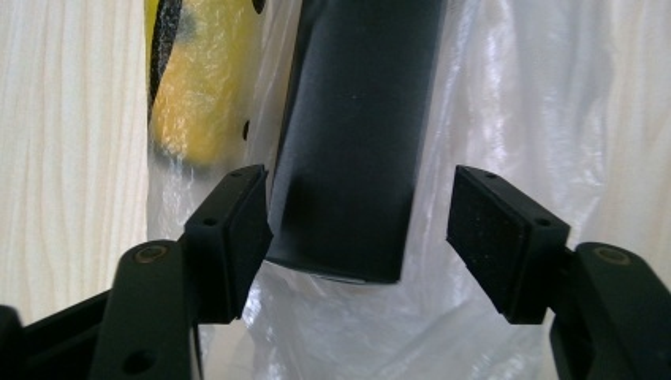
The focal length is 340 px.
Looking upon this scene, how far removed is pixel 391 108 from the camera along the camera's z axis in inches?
4.42

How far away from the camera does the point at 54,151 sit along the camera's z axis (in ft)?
0.600

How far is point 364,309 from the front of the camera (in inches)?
6.73

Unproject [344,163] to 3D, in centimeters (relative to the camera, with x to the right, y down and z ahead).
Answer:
(0.3, -0.8, 11.0)

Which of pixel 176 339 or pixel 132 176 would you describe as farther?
pixel 132 176

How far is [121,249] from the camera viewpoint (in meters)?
0.182

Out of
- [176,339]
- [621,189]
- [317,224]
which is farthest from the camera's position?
[621,189]

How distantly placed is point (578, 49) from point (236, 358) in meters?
0.228

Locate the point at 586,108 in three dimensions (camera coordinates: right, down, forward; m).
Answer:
(0.119, -0.039, 0.161)

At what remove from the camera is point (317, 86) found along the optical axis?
0.114 meters

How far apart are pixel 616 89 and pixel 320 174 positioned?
0.498ft

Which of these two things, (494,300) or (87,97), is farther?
(87,97)

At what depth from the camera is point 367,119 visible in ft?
0.366

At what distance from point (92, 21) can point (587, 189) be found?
0.866ft

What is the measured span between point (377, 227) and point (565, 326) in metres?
0.065

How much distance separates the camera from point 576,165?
0.162 m

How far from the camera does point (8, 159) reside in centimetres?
18.5
